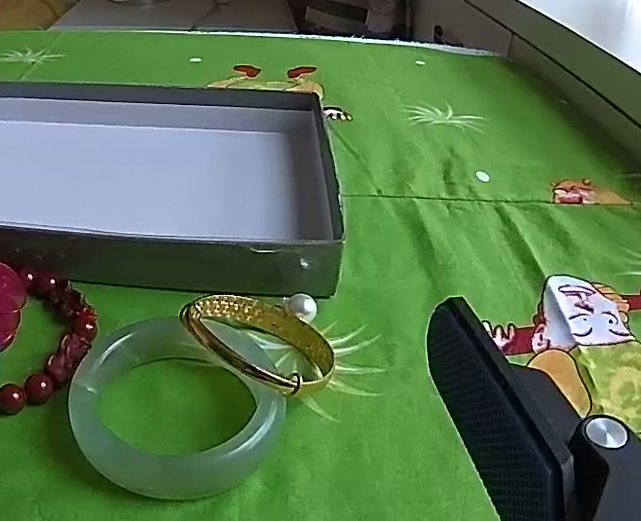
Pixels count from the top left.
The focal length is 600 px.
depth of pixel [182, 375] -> 23.7 centimetres
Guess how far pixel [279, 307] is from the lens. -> 26.2 centimetres
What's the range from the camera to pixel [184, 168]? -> 36.0 centimetres
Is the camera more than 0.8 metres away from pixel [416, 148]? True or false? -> false
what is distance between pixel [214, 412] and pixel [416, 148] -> 25.8 centimetres
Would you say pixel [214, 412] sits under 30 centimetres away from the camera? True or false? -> true
